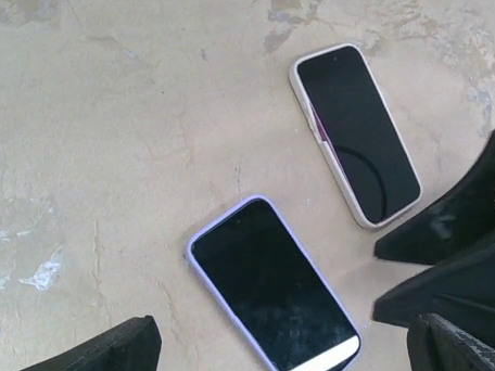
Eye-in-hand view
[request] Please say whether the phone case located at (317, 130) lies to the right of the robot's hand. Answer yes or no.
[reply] Yes
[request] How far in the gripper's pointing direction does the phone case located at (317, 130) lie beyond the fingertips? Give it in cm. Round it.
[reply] About 24 cm
